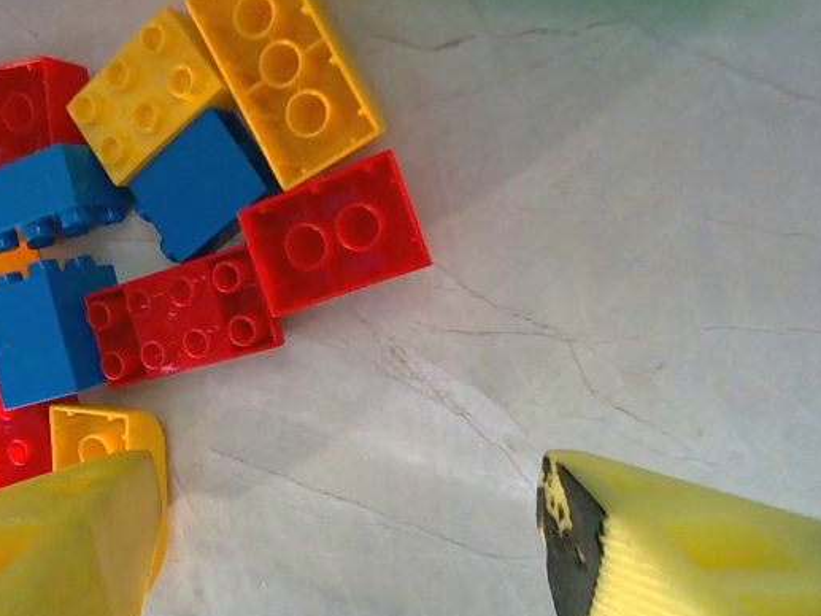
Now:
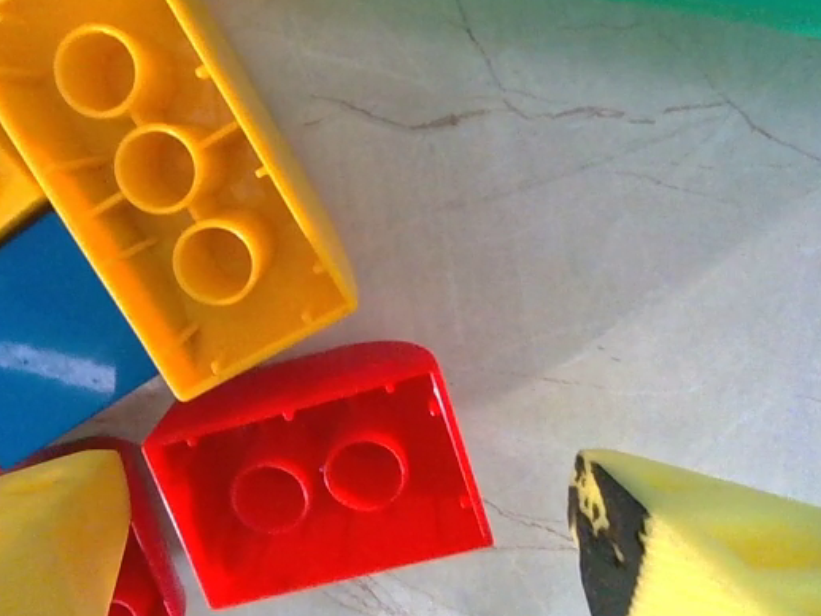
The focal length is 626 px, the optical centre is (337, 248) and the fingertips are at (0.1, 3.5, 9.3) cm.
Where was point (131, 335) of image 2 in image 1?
[261, 157]
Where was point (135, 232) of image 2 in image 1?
[268, 104]
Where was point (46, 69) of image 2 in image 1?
[229, 16]
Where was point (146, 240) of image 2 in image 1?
[274, 108]
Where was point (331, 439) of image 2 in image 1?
[339, 206]
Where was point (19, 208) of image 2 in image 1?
[211, 94]
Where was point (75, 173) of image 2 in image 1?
[240, 71]
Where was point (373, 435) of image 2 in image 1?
[362, 202]
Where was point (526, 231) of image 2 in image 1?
[501, 108]
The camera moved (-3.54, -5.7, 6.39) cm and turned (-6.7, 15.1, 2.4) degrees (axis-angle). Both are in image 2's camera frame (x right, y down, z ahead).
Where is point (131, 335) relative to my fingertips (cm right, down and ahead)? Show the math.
Same point in image 1: (261, 157)
Lens distortion: small
Corrected for the turn = (261, 157) rotated by (6.7, -15.1, -2.4) degrees = (73, 78)
Disparity in y = 78 - 335 = -257 px
Pixels from centre = 78 - 248 = -170 px
Depth = (focal length * move down - pixels from centre * move ahead) / disparity = (626 * (-5.7) - (-170) * 6.39) / (-257) = (-3568.2 - (-1086.3)) / (-257) = -2481.9 / (-257) = 9.7 cm
Right of the camera = (x - centre x) * depth / focal length = (131 - 337) * 9.7 / 626 = -3.2 cm
Down from the camera = (y - centre y) * depth / focal length = (335 - 248) * 9.7 / 626 = 1.3 cm
From the fingertips = (right, down, depth) - fingertips = (-3.2, 1.3, 9.7) - (0.1, 3.5, 9.3) = (-3.3, -2.2, 0.4) cm
Between the fingers? no
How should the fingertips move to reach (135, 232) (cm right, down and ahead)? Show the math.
Same point in image 1: (268, 104)
Lens distortion: small
Corrected for the turn = (268, 104) rotated by (6.7, -15.1, -2.4) degrees = (77, 18)
Disparity in y = 18 - 232 = -214 px
Pixels from centre = 18 - 248 = -230 px
Depth = (focal length * move down - pixels from centre * move ahead) / disparity = (626 * (-5.7) - (-230) * 6.39) / (-214) = (-3568.2 - (-1469.7)) / (-214) = -2098.5 / (-214) = 9.8 cm
Right of the camera = (x - centre x) * depth / focal length = (135 - 337) * 9.8 / 626 = -3.2 cm
Down from the camera = (y - centre y) * depth / focal length = (232 - 248) * 9.8 / 626 = -0.3 cm
From the fingertips = (right, down, depth) - fingertips = (-3.2, -0.3, 9.8) - (0.1, 3.5, 9.3) = (-3.3, -3.8, 0.5) cm
Between the fingers? no
